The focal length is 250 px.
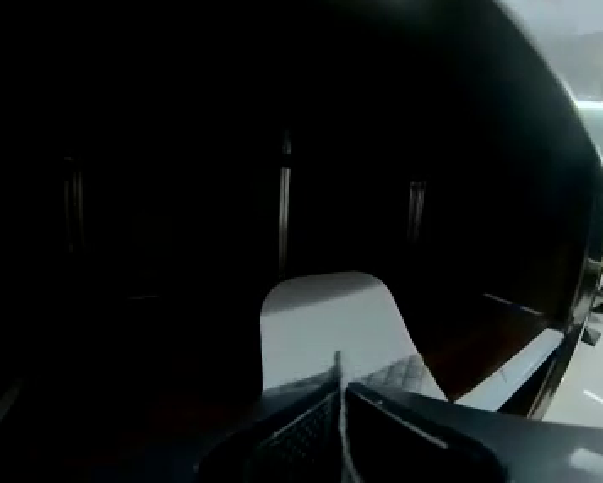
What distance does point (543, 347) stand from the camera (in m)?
0.237

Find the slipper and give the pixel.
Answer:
(325, 326)

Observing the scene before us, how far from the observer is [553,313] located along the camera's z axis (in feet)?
1.036

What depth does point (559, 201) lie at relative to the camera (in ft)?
1.053

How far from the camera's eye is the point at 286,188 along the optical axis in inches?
18.90

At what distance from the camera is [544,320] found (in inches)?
12.46

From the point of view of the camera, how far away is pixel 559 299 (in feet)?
1.015

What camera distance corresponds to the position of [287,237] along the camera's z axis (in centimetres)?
50.4
